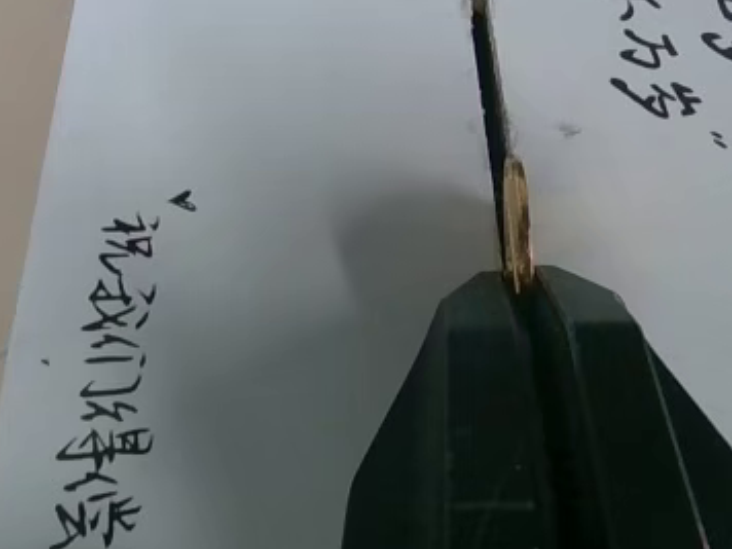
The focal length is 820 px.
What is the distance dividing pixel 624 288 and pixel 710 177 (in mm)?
24

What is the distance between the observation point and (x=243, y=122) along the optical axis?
0.12 metres

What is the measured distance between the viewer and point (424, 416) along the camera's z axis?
0.07 meters

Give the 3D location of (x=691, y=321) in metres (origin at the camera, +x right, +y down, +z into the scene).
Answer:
(0.043, 0.006, 0.106)

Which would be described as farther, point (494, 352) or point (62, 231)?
point (62, 231)

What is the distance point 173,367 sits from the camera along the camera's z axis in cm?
10.5

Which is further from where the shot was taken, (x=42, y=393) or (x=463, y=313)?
(x=42, y=393)

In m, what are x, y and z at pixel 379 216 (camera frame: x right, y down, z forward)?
(0.002, -0.008, 0.113)

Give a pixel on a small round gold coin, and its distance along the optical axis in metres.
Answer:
(513, 225), 0.103 metres

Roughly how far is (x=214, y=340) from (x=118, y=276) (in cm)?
1.6

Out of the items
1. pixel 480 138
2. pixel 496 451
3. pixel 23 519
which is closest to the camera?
pixel 496 451

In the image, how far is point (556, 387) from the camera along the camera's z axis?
0.236 ft

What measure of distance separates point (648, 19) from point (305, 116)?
5.9 cm

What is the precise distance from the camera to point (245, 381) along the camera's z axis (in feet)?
0.34

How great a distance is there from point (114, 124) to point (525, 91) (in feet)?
0.20

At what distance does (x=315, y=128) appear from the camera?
4.73 inches

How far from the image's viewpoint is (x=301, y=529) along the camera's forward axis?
95 mm

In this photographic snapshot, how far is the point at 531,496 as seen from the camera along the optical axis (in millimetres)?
61
